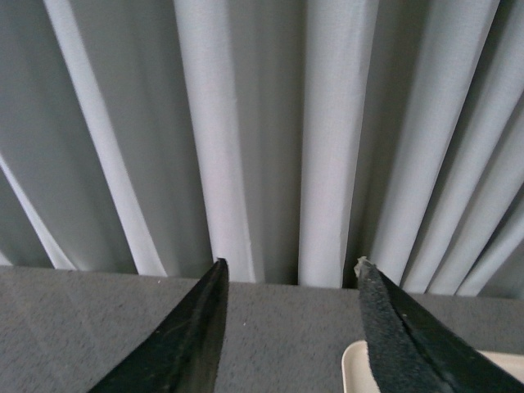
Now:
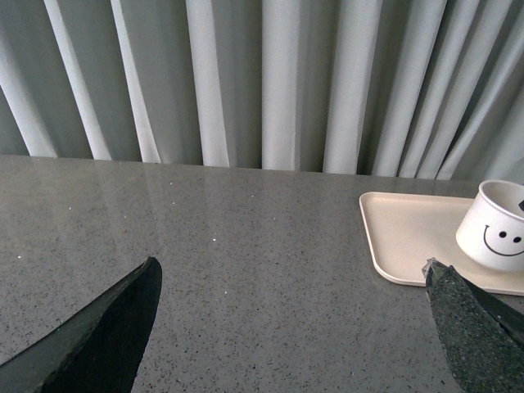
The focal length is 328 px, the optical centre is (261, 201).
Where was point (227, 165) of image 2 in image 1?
[163, 275]
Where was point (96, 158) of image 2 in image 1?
out of view
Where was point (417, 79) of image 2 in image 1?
[429, 177]
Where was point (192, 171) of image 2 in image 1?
[114, 288]
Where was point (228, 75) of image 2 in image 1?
[147, 167]
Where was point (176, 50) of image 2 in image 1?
[73, 130]
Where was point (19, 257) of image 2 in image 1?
out of view
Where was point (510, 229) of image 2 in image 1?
out of view
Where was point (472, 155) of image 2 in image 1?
[508, 264]
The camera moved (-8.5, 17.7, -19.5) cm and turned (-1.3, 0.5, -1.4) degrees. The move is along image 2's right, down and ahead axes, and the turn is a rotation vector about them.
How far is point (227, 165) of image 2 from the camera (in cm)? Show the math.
In image 1: (163, 275)
Lens distortion: small
Corrected for the turn = (163, 275) rotated by (1.3, -0.5, 1.4) degrees = (159, 265)
Shift in y = 265 - 165 = 100 px
Pixels from centre = 265 - 201 = 64 px
Depth = (focal length * move down - pixels from centre * move ahead) / shift = (328 * 17.7 - 64 * (-19.5)) / 100 = (5805.6 - (-1248)) / 100 = 7053.6 / 100 = 70.5 cm
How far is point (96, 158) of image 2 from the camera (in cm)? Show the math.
In image 1: out of view, so can't triangulate
Depth ~ 73.7 cm
